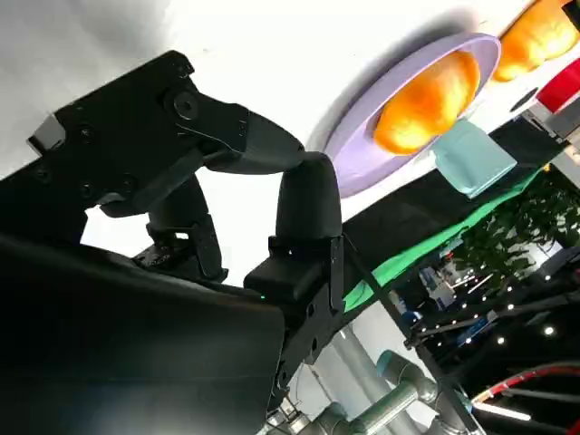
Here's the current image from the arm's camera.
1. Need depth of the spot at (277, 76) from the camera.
20.1cm
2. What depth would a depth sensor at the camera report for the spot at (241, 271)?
48.4cm
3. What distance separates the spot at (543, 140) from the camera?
104.4cm
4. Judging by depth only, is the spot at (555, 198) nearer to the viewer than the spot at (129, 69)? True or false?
false
